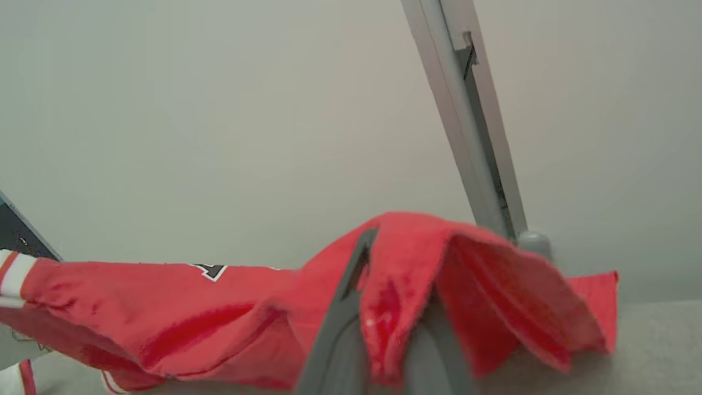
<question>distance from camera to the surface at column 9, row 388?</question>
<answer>I'd say 15.4 inches.</answer>
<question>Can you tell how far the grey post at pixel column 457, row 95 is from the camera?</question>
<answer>Roughly 16.3 inches.</answer>
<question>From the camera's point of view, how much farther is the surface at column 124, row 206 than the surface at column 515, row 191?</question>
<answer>by 10.4 inches</answer>
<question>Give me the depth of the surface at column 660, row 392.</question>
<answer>It's 7.1 inches away.</answer>
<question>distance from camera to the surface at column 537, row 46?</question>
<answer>Close to 14.1 inches.</answer>
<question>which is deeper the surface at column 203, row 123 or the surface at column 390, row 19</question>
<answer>Farther: the surface at column 203, row 123</answer>
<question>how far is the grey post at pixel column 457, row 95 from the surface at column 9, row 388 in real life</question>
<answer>My estimate is 21.4 inches.</answer>
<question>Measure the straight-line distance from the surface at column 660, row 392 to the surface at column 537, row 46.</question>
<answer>That's roughly 12.1 inches.</answer>
